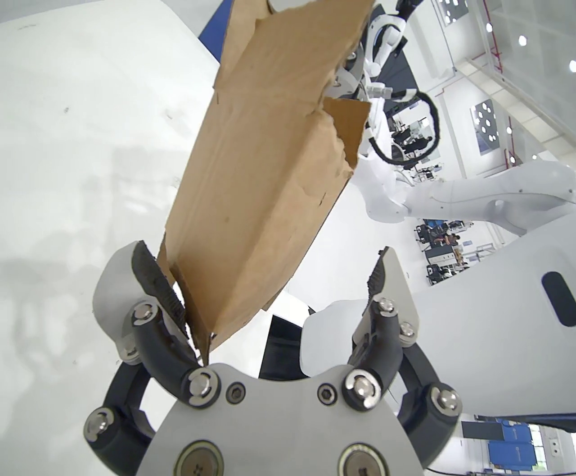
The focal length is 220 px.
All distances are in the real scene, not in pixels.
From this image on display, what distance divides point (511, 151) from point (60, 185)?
844.9 cm

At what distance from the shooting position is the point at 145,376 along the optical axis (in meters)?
0.079

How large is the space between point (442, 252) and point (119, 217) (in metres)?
6.763

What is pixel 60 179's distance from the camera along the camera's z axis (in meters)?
0.243

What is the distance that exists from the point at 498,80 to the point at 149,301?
335.05 inches

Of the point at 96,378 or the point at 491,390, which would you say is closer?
the point at 96,378

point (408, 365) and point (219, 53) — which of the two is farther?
point (219, 53)

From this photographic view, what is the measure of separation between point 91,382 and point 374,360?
29.4 cm

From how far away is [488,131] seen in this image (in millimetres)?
5372

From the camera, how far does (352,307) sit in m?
0.480

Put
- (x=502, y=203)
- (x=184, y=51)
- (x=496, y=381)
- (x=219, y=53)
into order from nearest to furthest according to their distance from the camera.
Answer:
(x=496, y=381)
(x=502, y=203)
(x=184, y=51)
(x=219, y=53)

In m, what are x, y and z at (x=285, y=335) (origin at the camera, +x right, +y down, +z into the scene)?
(0.020, 0.361, 0.846)

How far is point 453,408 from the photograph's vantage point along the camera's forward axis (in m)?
0.063

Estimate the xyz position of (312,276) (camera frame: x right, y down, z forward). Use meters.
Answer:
(0.295, 0.300, 2.015)

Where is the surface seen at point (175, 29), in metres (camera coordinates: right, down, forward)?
(-0.245, -0.497, 0.461)

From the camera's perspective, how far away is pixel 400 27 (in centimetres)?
161.5

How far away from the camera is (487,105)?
5.233 metres

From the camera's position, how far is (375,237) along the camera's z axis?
366.6 centimetres

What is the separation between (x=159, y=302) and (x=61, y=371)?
231mm

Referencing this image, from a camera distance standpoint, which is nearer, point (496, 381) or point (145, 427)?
point (145, 427)

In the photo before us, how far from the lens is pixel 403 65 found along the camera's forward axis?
421.4 cm

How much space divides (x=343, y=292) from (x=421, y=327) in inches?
82.71

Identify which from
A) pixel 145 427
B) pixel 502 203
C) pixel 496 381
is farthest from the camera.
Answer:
pixel 502 203
